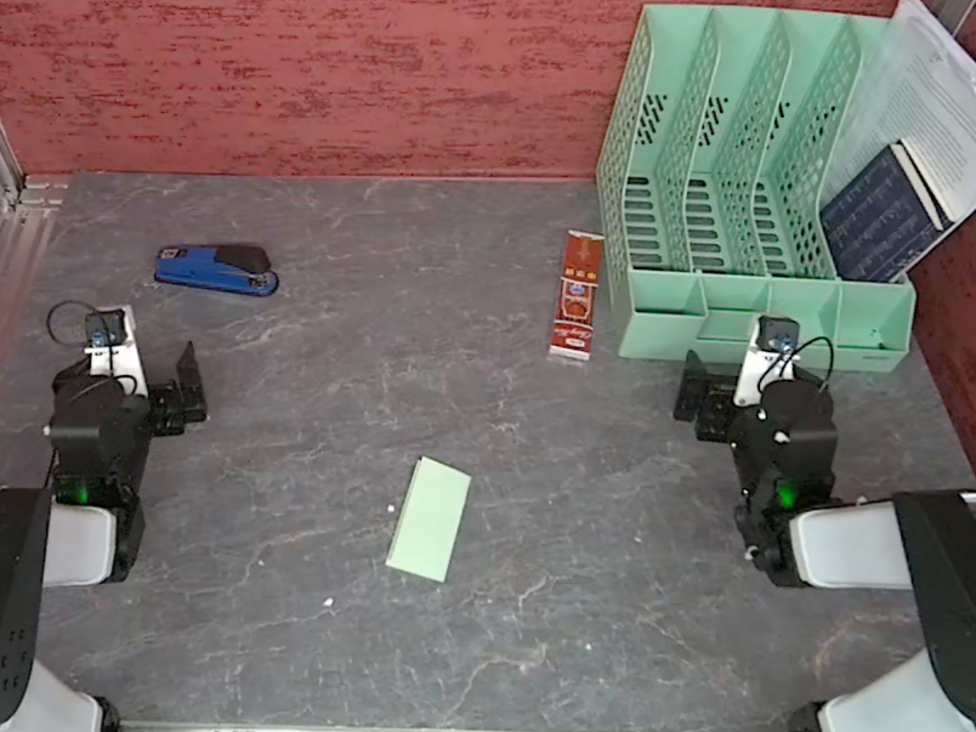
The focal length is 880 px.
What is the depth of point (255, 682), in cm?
82.2
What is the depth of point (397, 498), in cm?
93.6
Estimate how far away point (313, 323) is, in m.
1.09
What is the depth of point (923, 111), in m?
0.99
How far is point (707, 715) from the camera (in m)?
0.81
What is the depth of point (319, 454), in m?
0.97
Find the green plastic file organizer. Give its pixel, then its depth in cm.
(716, 166), 122.1 cm
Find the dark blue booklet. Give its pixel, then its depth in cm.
(879, 220), 101.8 cm
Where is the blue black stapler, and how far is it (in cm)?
(213, 266), 108.6 cm
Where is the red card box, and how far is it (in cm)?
(573, 322), 106.8 cm
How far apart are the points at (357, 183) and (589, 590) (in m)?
0.62
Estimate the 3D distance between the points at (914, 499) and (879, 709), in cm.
18.1
